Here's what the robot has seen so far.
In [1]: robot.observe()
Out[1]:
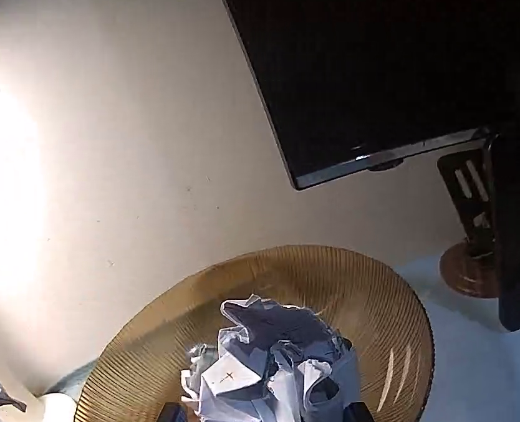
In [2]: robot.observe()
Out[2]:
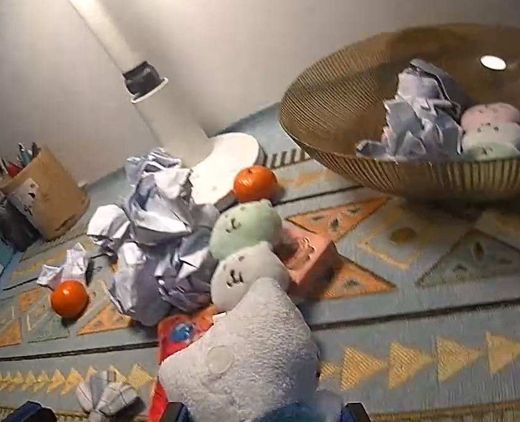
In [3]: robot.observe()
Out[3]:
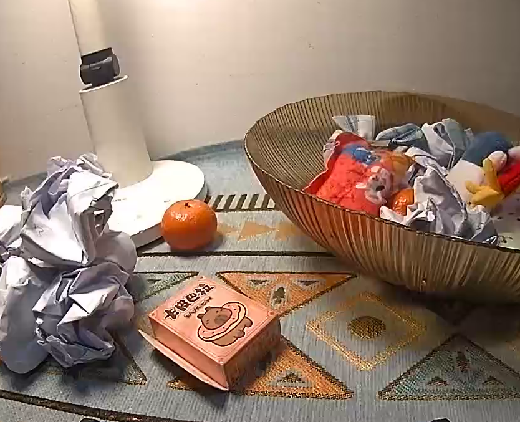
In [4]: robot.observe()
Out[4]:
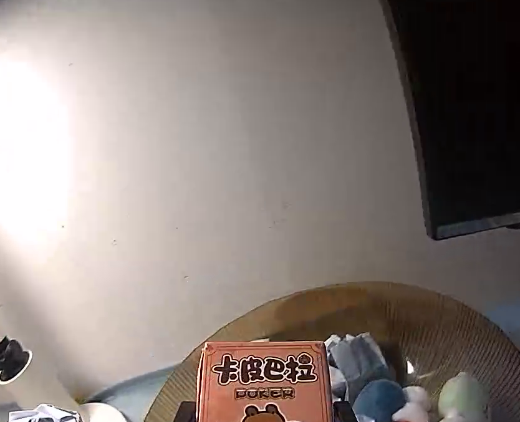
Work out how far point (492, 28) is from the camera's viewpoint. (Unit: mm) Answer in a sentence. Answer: The camera is 150mm from point (492, 28).
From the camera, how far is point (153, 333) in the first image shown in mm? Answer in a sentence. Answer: It's about 338mm away.
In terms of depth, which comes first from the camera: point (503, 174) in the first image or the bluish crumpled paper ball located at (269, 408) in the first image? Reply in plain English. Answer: Closer: the bluish crumpled paper ball located at (269, 408) in the first image
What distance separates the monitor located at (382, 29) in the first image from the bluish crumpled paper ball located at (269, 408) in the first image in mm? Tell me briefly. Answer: Best guess: 204mm.
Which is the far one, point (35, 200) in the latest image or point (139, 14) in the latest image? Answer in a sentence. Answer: My answer is point (35, 200) in the latest image.
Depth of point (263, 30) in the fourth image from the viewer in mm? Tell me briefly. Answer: About 258mm from the camera.
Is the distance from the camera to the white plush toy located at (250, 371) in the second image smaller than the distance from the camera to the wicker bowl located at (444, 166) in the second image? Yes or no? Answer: yes
